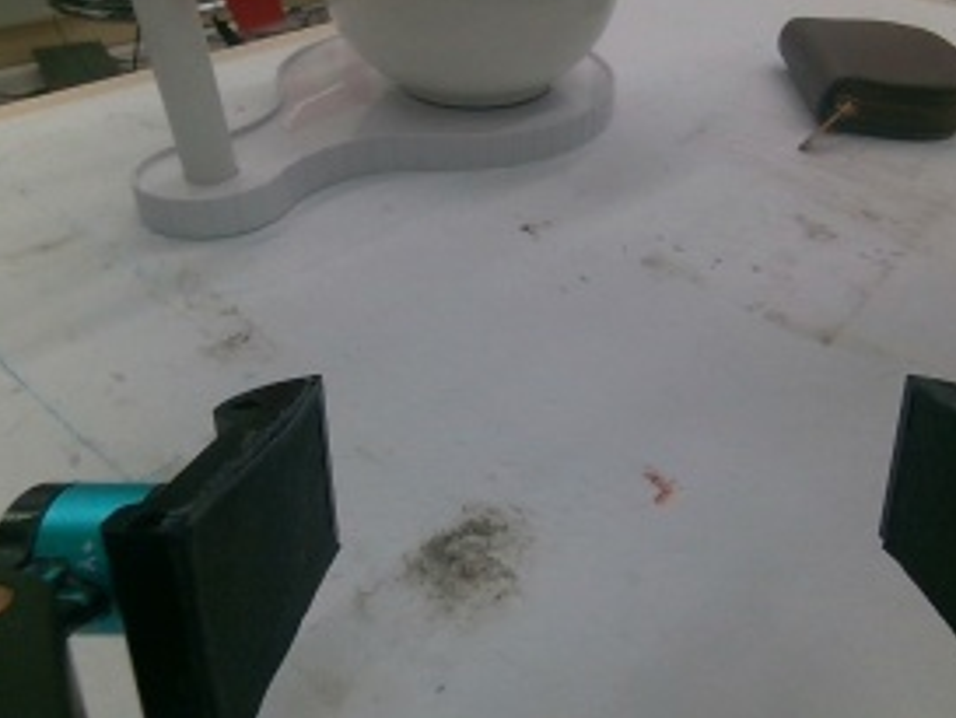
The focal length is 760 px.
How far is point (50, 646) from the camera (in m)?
0.060
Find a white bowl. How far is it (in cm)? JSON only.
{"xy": [474, 50], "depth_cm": 31.4}
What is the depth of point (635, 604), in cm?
17.3
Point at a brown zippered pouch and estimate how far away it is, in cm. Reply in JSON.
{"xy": [884, 78], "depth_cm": 36.4}
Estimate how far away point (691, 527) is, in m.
0.191
